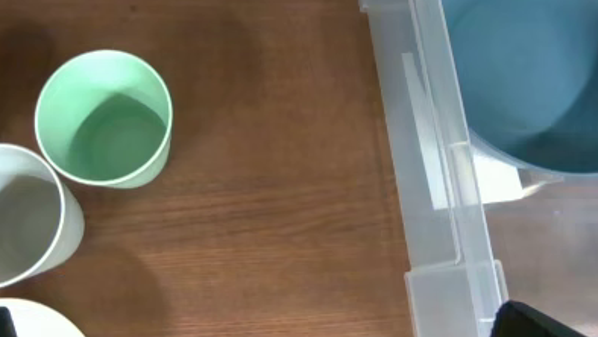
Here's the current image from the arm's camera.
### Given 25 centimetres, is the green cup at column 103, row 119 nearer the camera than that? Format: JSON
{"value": false}

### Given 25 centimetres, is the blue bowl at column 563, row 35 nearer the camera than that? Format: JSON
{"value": false}

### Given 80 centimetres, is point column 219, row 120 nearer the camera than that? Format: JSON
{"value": true}

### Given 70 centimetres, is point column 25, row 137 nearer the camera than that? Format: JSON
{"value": true}

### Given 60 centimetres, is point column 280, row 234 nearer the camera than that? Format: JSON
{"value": true}

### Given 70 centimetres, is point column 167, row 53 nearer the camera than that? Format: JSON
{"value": true}

